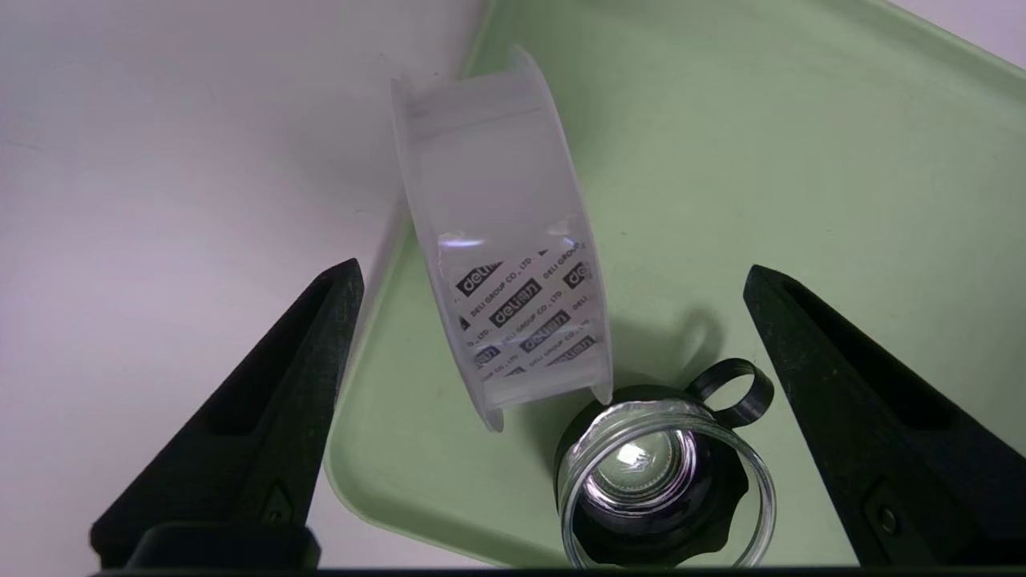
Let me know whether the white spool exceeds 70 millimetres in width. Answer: No
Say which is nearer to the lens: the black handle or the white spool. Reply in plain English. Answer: Closer: the white spool
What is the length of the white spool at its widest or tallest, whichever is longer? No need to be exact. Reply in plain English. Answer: It's about 82 millimetres long.
